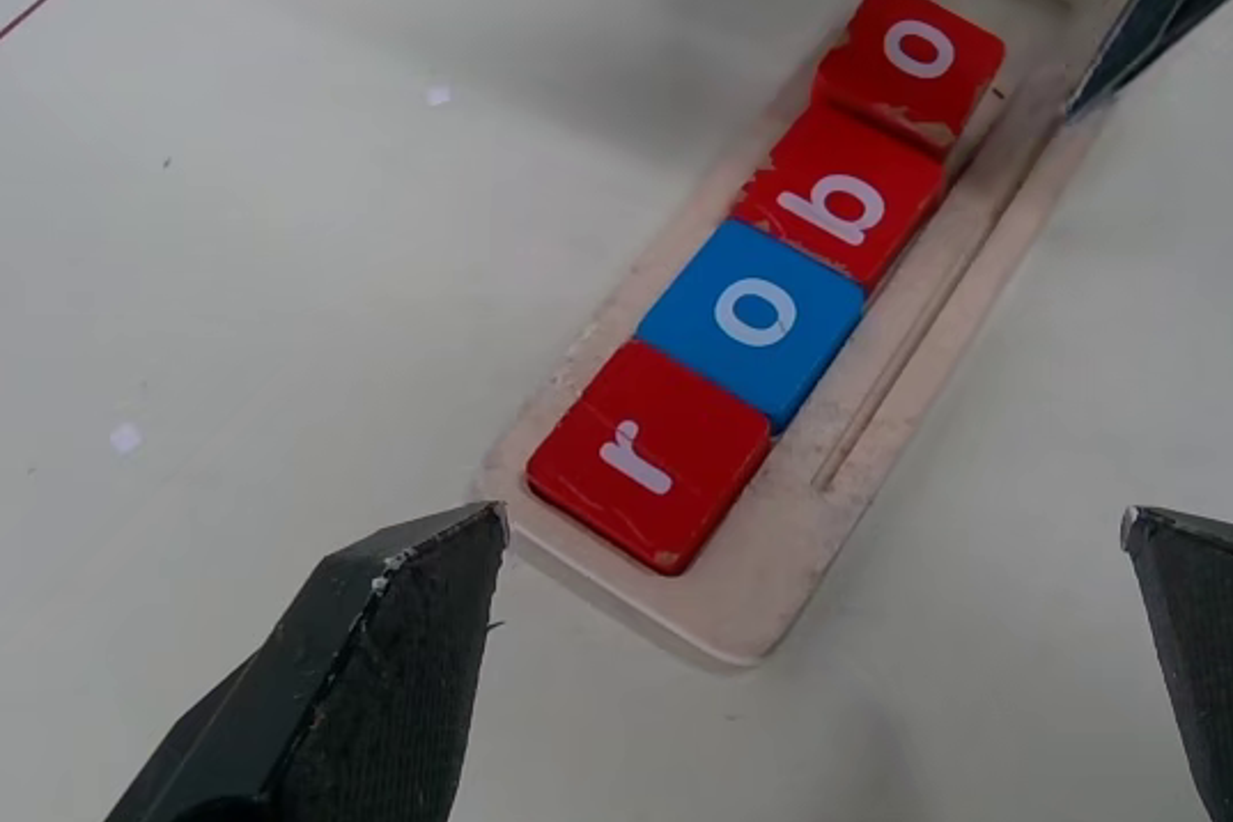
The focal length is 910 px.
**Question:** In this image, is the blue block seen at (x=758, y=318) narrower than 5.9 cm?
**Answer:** yep

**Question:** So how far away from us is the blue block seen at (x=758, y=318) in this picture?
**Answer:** 16.1 cm, roughly.

